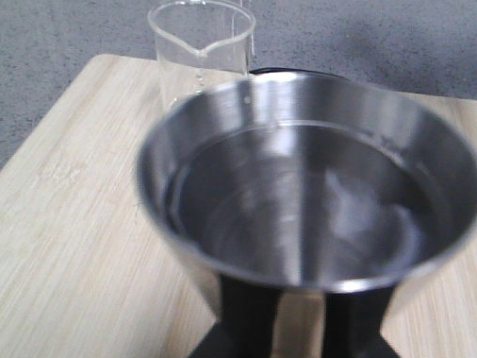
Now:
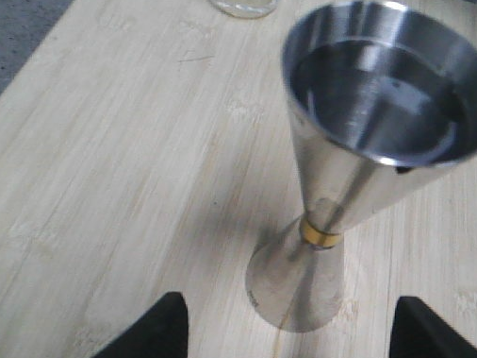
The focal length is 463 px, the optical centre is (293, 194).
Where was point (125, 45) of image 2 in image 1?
[72, 196]
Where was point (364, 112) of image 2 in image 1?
moved
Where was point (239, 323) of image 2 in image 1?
out of view
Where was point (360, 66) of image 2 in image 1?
moved
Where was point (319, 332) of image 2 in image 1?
out of view
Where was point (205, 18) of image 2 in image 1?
hidden
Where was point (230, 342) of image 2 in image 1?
out of view
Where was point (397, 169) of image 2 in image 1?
moved
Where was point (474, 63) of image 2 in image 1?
moved
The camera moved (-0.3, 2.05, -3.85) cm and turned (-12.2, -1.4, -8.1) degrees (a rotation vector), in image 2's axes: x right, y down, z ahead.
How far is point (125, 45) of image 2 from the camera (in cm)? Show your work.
In image 1: (72, 196)
Lens distortion: small
Corrected for the turn = (72, 196) rotated by (12.2, 1.4, 8.1) degrees = (89, 65)
Disparity in x = 89 − 125 = -36 px
Pixels from centre = 89 − 293 = -204 px
Depth = (focal length × move right − pixels from centre × move ahead) / disparity = (463 × (-0.3) − (-204) × (-3.85)) / (-36) = (-138.9 − 785.4) / (-36) = -924.3 / (-36) = 25.7 cm
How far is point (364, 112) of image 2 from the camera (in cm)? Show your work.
In image 1: it moved, so can't triangulate
Depth ≈ 11.6 cm
